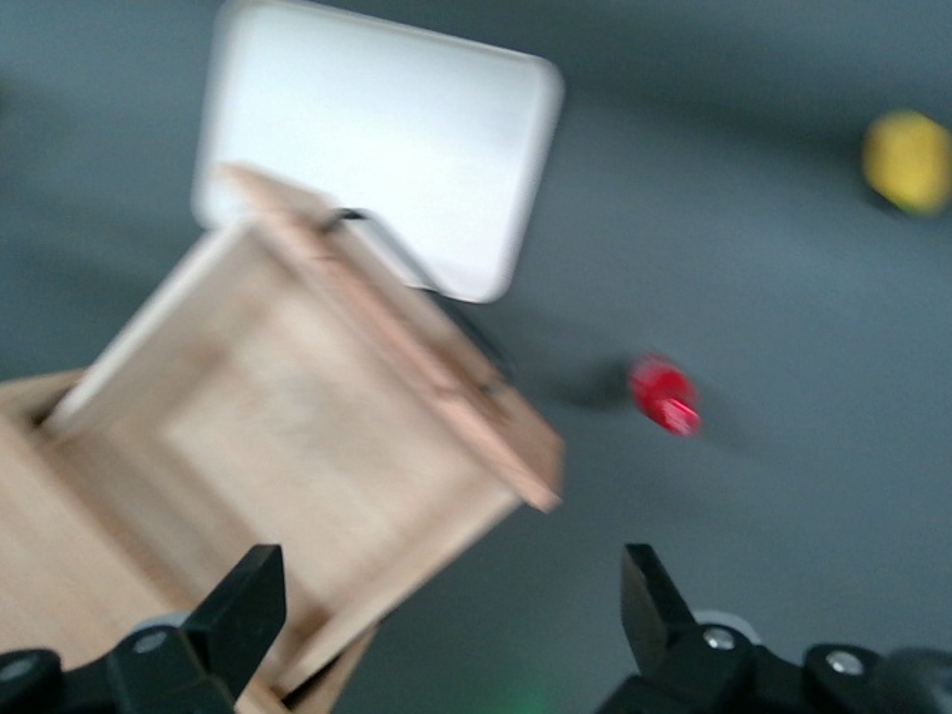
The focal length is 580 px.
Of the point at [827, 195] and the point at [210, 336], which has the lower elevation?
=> point at [827, 195]
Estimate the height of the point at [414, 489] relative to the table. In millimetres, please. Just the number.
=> 262
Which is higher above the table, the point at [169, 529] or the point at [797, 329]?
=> point at [169, 529]
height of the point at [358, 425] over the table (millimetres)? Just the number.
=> 258
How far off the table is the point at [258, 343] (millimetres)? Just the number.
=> 258
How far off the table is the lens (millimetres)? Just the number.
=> 642
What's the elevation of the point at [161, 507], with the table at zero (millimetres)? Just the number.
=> 270
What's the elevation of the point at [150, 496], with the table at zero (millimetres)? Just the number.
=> 270
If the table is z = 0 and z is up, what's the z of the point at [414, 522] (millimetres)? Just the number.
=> 264
